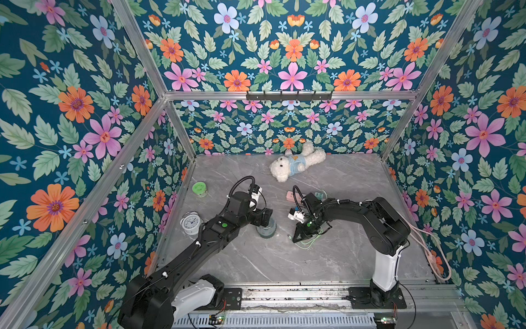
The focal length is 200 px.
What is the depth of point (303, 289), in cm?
78.3
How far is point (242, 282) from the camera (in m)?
0.800
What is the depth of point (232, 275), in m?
0.810
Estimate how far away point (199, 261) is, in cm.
58.0
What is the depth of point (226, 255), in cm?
86.4
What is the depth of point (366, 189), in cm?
109.3
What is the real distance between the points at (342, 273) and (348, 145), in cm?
72.2
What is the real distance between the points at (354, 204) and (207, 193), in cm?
74.6
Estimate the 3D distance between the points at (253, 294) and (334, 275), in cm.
32.8
